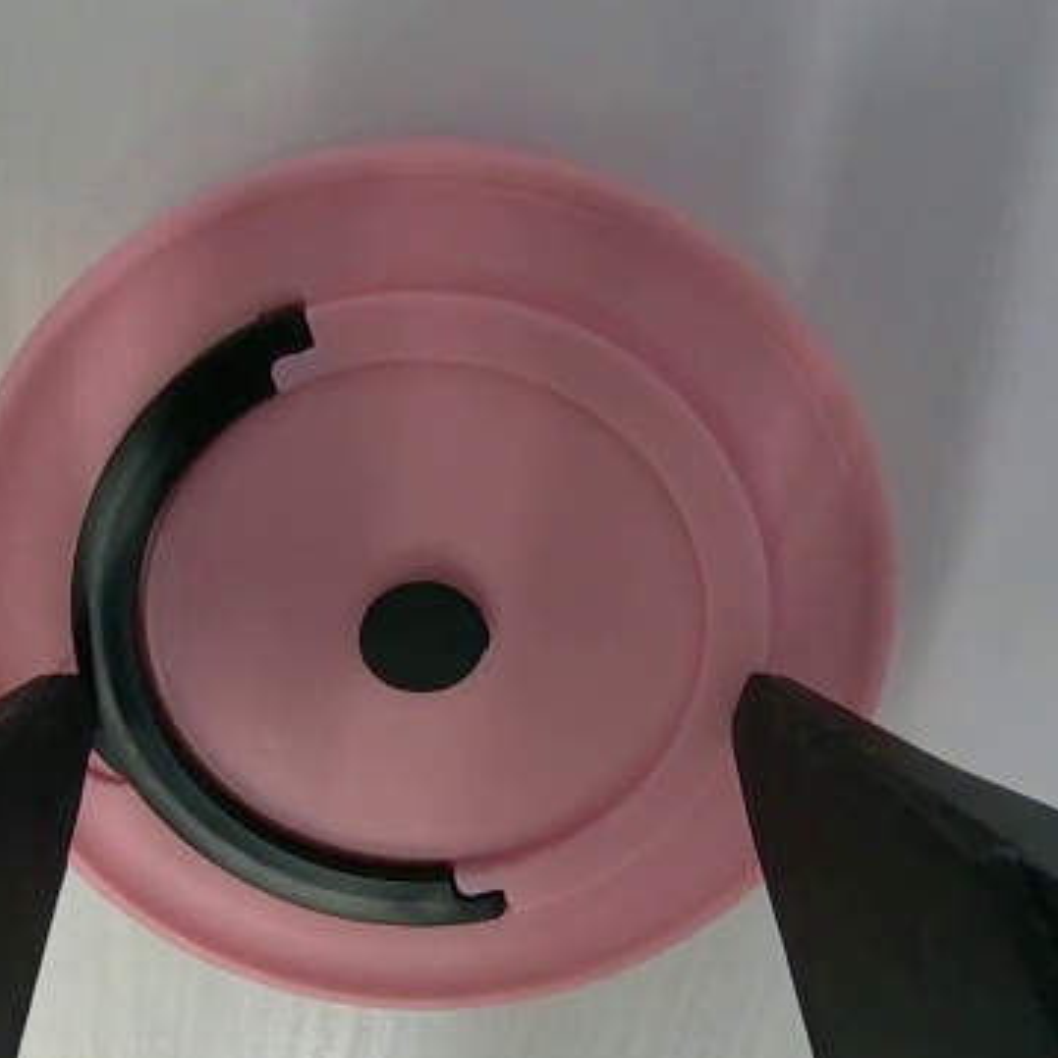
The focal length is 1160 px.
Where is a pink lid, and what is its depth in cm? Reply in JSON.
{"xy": [558, 419], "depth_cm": 14.3}
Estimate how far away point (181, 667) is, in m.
0.152
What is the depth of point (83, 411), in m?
0.142
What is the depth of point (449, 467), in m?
0.145
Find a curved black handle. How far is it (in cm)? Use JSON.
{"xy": [222, 387], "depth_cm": 14.1}
